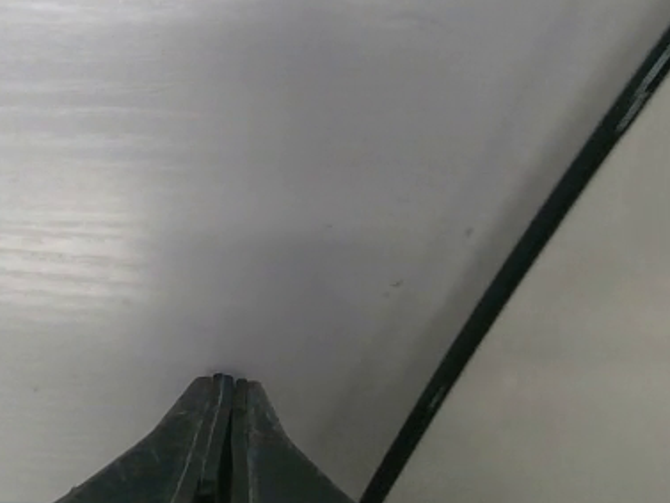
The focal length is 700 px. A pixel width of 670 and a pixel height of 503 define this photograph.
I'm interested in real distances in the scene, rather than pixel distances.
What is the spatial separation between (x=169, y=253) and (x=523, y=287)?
0.236 ft

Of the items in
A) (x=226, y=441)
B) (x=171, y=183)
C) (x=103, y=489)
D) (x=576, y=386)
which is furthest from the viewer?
(x=576, y=386)

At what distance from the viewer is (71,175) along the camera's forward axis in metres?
0.131

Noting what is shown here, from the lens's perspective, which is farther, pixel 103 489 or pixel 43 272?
pixel 43 272

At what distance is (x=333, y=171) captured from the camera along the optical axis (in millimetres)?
136

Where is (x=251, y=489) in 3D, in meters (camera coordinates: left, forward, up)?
(0.010, 0.083, -0.029)

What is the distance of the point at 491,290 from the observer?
145 mm

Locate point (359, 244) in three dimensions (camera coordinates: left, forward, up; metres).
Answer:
(-0.005, 0.140, 0.001)

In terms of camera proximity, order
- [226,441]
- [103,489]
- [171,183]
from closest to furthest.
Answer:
[103,489], [226,441], [171,183]

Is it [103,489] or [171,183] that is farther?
[171,183]

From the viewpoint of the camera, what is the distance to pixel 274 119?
5.19 inches

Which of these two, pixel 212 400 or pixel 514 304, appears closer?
pixel 212 400

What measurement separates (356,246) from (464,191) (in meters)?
0.023

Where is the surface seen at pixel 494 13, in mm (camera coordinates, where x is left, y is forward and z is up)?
(-28, 131, 42)

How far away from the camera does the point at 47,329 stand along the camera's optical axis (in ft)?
0.455

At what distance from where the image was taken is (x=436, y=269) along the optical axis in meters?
0.144

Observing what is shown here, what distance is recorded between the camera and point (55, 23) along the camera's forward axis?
4.84 inches

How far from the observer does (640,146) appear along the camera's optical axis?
141mm

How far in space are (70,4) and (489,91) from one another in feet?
0.254

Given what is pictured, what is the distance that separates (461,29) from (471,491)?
0.099m

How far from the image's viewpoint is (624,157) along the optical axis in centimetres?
14.1

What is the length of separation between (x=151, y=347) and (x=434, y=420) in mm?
63
